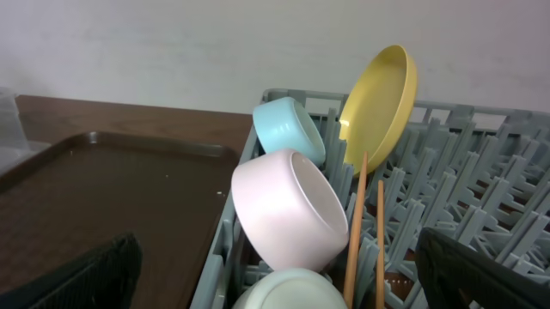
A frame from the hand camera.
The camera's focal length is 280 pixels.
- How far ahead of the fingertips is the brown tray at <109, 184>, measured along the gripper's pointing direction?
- 0.253 m.
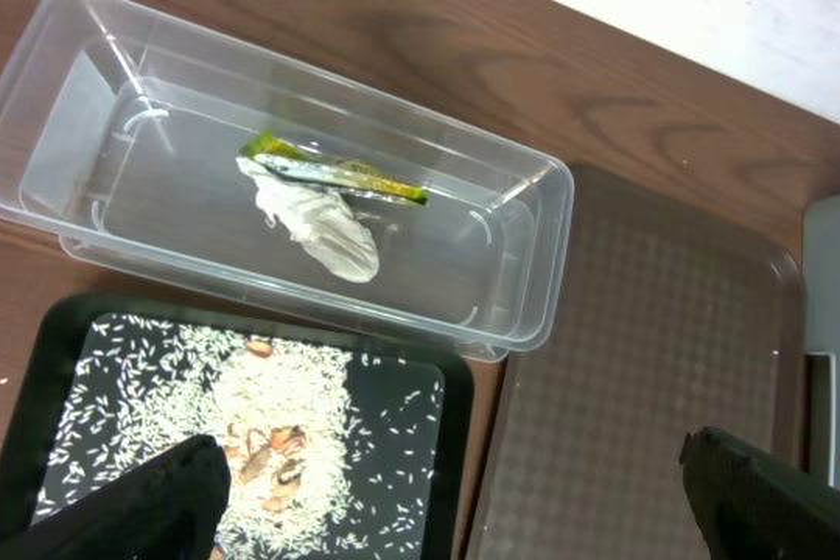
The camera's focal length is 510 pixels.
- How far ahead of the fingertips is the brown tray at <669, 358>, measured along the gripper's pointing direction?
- 0.309 m.
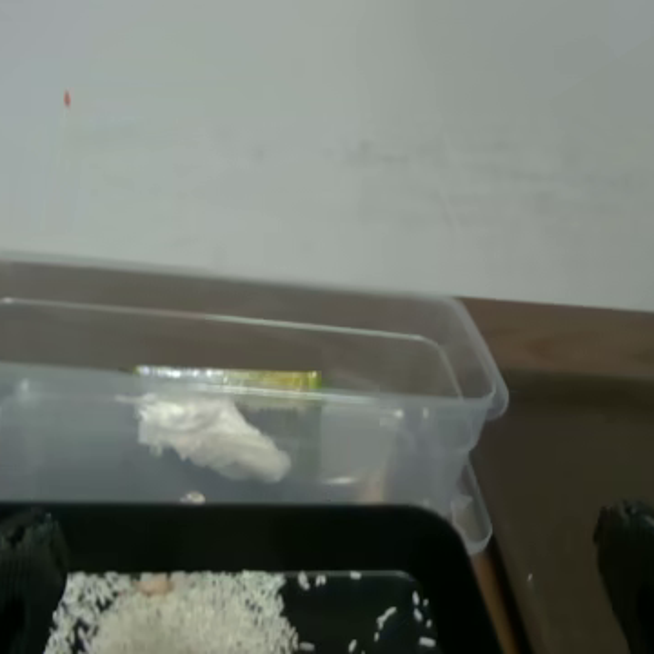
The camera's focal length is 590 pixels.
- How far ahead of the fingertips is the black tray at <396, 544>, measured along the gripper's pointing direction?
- 0.157 m.
